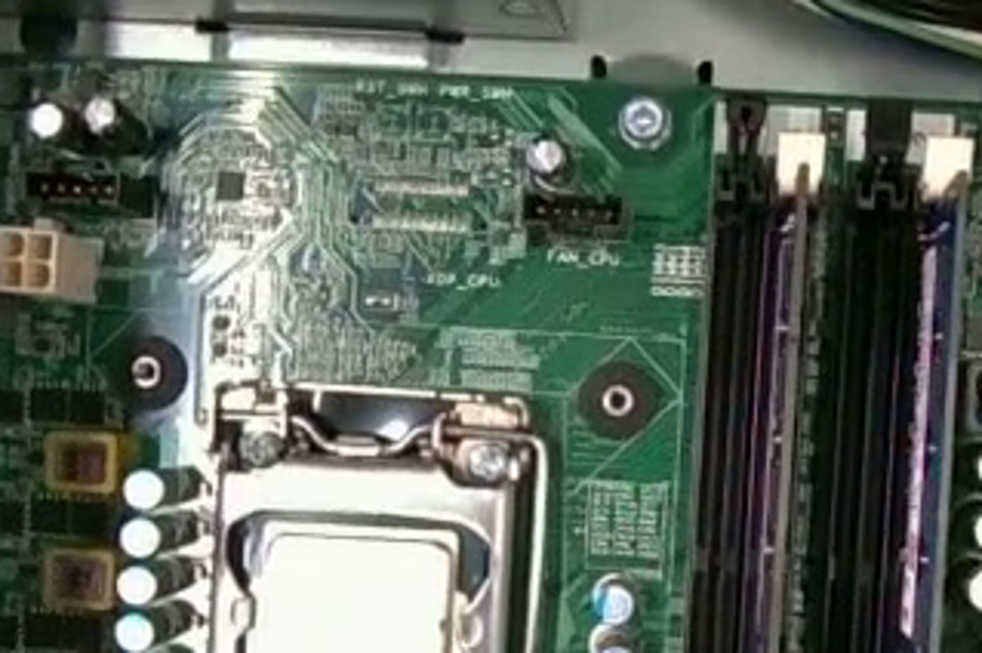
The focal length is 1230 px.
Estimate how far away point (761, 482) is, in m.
0.186
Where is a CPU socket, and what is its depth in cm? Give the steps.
Position in the image: (367, 540)
Edges: (210, 613), (521, 624)
Size in the image = sqrt((521 - 210)^2 + (624 - 613)^2) = 311 px
Physical size ≈ 4.8 cm
Depth = focal length * physical size / size in the image = 1230 * 4.8 / 311 = 19.0 cm
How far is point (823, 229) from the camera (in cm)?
18.3
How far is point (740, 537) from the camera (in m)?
0.187
